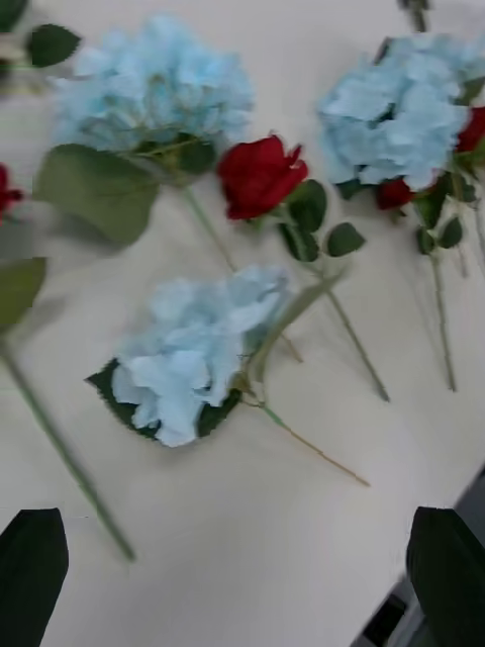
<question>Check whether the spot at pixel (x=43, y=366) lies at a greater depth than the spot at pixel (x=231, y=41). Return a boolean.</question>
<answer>false</answer>
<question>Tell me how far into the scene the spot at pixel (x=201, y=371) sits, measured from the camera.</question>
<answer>24.7 cm</answer>
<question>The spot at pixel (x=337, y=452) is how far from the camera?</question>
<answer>40.1 cm</answer>
